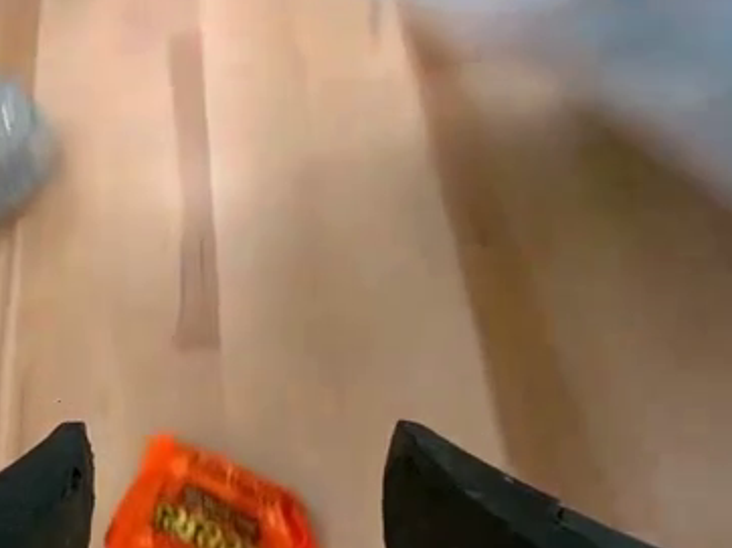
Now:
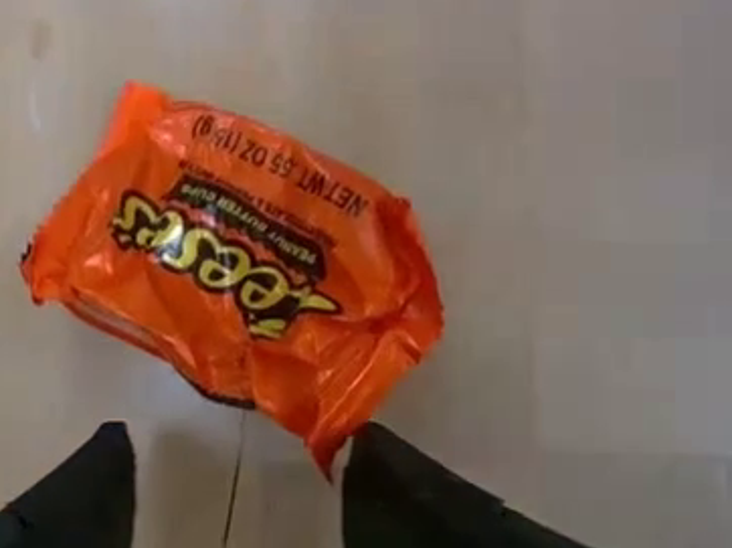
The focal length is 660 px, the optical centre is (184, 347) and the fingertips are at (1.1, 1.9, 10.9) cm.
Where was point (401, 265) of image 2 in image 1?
[296, 533]
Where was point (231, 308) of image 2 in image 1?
out of view
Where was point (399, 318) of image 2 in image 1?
out of view
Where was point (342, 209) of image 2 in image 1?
[264, 504]
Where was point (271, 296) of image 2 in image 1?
out of view
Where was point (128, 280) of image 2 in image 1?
out of view
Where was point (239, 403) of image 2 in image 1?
out of view
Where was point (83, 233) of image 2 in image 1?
[136, 523]
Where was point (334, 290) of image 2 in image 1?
[265, 546]
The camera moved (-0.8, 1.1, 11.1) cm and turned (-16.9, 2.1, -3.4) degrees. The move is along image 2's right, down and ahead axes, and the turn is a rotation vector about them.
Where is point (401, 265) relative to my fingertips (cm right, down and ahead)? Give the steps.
Match in image 1: (296, 533)
Lens distortion: small
With the camera's turn undone = (296, 533) rotated by (16.9, -2.1, 3.4) degrees = (262, 339)
Disparity in x = 262 - 401 = -139 px
Pixels from centre = 262 - 184 = 78 px
Depth = (focal length * move right - pixels from centre * move ahead) / disparity = (660 * (-0.8) - 78 * 11.1) / (-139) = (-528 - 865.8) / (-139) = -1393.8 / (-139) = 10.0 cm
Right of the camera = (x - centre x) * depth / focal length = (401 - 184) * 10.0 / 660 = 3.3 cm
Down from the camera = (y - centre y) * depth / focal length = (265 - 347) * 10.0 / 660 = -1.2 cm
From the fingertips = (right, down, depth) - fingertips = (3.3, -1.2, 10.0) - (1.1, 1.9, 10.9) = (2.2, -3.1, -0.9) cm
Between the fingers? no
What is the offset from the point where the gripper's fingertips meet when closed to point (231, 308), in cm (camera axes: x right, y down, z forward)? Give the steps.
Match in image 1: out of view, so can't triangulate
Depth by eye: about 9.4 cm
Right of the camera = (x - centre x) * depth / focal length = (231 - 184) * 9.4 / 660 = 0.7 cm
Down from the camera = (y - centre y) * depth / focal length = (308 - 347) * 9.4 / 660 = -0.6 cm
From the fingertips = (right, down, depth) - fingertips = (0.7, -0.6, 9.4) - (1.1, 1.9, 10.9) = (-0.4, -2.5, -1.5) cm
Between the fingers? no
